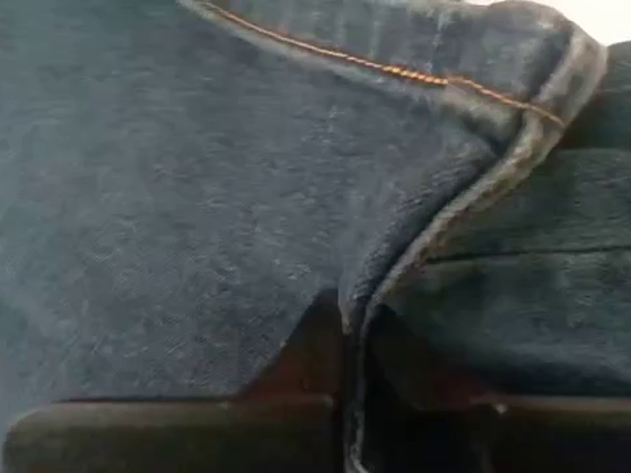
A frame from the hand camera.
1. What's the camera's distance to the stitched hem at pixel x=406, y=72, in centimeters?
approximately 10.5 centimeters
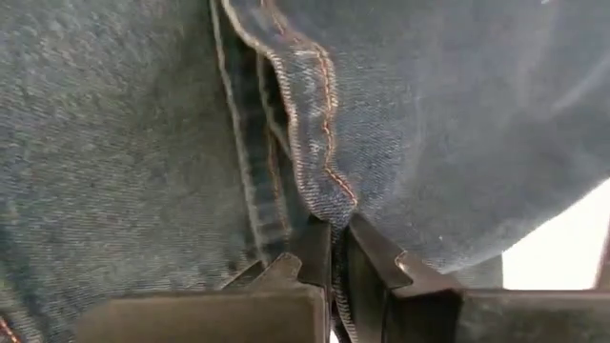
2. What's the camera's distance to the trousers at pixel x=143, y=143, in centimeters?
approximately 10.6 centimeters
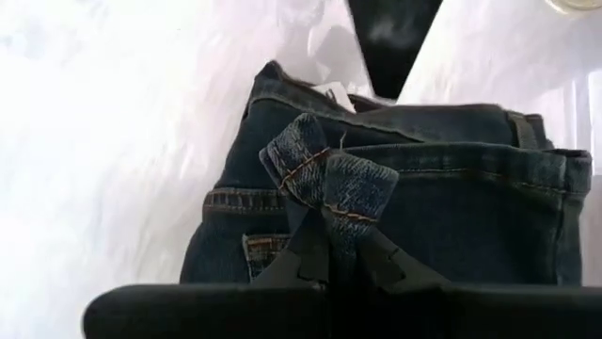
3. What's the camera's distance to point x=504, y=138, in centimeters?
approximately 16.7 centimeters
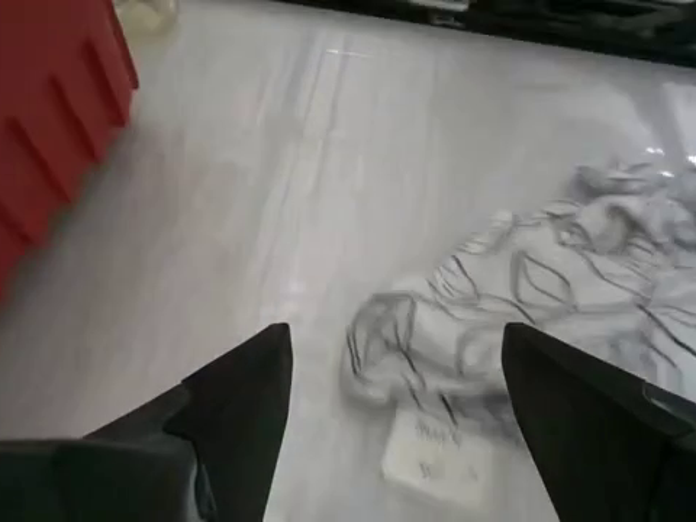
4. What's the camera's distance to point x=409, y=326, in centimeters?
approximately 25.3 centimeters
